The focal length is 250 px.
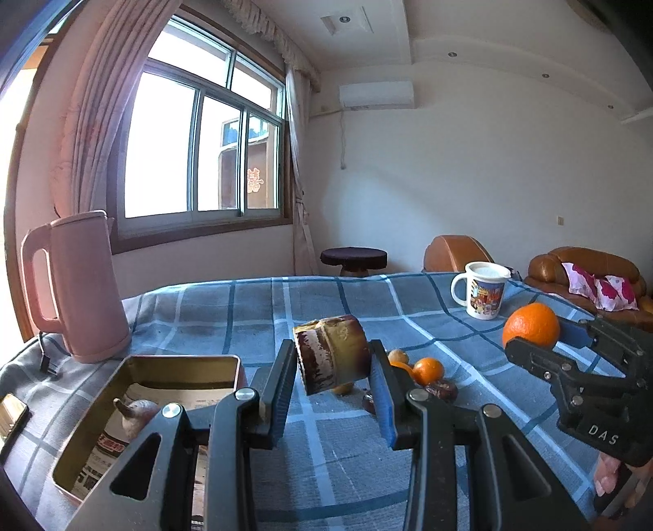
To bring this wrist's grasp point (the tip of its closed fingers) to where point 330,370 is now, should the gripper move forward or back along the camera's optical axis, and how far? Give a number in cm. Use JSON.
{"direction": "back", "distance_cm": 3.2}

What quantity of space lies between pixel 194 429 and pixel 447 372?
0.299 meters

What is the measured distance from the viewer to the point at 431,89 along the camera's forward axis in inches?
76.16

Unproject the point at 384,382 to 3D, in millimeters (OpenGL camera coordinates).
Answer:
(21, -37, -85)

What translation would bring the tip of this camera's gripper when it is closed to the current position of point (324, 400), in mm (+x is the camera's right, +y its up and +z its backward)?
(-4, -90, -115)

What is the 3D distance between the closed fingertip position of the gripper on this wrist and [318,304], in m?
0.319

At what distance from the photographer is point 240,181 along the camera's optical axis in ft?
5.807

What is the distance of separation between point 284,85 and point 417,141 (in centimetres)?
149.1

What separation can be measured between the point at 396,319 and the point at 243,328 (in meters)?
0.267

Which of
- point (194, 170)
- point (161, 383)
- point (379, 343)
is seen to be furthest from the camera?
point (194, 170)

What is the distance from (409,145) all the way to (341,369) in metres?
2.685

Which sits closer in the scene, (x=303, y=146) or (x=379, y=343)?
(x=379, y=343)

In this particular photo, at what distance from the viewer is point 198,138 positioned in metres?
1.247

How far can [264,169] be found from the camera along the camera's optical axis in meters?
2.170

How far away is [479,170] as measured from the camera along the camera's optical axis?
2046 millimetres

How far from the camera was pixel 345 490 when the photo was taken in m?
0.137

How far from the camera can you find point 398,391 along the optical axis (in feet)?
0.260

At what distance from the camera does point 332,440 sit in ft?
0.618

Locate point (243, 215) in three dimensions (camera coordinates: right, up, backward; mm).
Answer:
(-675, 527, -1860)

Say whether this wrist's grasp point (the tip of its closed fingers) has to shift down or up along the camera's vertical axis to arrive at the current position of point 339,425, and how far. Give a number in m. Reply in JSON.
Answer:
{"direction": "down", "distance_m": 0.100}

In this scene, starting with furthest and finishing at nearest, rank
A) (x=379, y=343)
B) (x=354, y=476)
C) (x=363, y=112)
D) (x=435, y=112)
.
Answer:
(x=363, y=112) > (x=435, y=112) > (x=354, y=476) > (x=379, y=343)

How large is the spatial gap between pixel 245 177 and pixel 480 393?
78.79 inches

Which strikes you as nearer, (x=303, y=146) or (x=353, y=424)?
(x=353, y=424)

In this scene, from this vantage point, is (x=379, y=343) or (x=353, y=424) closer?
(x=379, y=343)

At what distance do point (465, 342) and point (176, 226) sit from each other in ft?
4.741

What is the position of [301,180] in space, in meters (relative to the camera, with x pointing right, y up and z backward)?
(-0.269, 1.020, -2.390)

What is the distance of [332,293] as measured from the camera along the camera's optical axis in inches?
18.63
